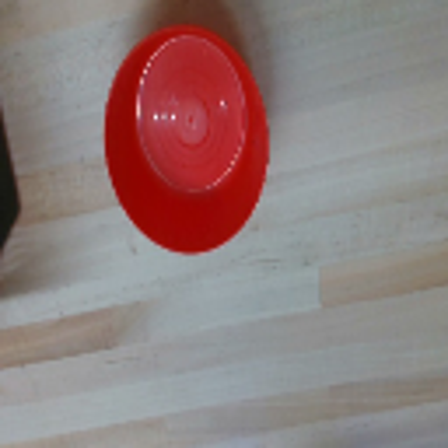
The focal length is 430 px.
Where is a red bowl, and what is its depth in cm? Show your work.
Location: (187, 134)
Edge pixels: (106, 140), (267, 140)
Size in pixels = 267 − 106 = 161 px
True size ≈ 11.9 cm
Depth = focal length × true size ÷ size in pixels = 430 × 11.9 ÷ 161 = 31.8 cm
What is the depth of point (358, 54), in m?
0.322
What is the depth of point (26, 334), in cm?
40.7
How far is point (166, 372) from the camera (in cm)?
41.9
